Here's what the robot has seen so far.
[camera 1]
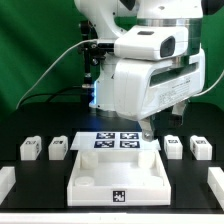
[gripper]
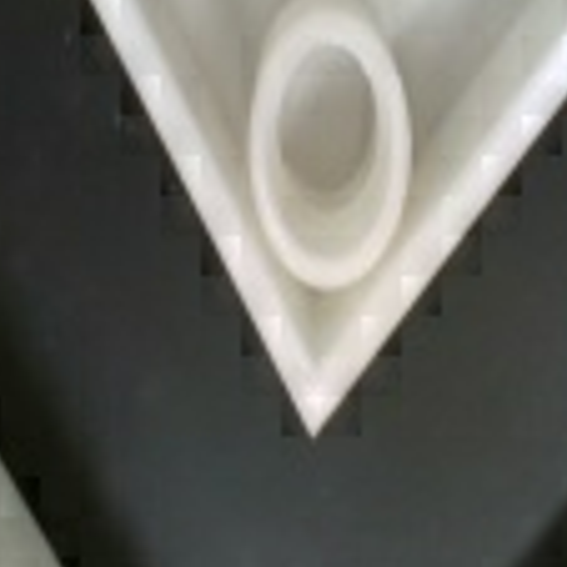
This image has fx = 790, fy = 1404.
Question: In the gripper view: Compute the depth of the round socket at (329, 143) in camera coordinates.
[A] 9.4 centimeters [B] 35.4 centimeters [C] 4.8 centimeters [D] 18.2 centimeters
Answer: D

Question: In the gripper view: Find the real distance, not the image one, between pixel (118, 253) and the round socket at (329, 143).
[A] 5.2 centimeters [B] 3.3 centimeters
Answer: A

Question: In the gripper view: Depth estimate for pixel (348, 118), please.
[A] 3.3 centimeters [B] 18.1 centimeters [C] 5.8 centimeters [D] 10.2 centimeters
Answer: B

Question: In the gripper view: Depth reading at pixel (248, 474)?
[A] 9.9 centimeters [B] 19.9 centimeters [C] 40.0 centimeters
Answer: B

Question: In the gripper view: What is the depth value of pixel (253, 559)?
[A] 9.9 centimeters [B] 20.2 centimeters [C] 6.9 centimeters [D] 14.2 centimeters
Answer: B

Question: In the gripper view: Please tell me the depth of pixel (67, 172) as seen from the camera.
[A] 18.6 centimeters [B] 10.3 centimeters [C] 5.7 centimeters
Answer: A

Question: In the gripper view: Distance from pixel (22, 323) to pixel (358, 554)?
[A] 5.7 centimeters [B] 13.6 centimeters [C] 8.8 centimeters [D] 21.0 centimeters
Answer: C

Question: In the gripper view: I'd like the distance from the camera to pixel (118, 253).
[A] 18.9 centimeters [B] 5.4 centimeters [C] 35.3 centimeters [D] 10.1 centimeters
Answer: A

